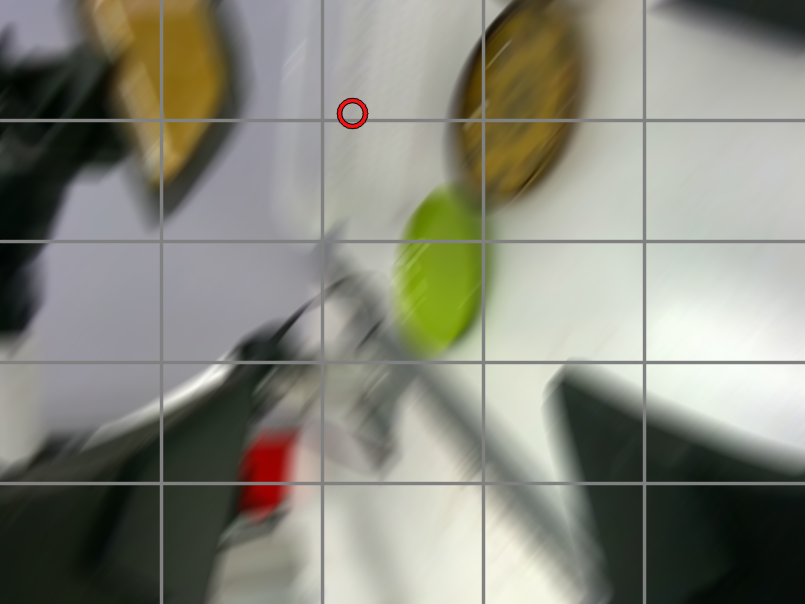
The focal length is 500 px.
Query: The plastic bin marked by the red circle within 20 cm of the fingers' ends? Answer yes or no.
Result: No
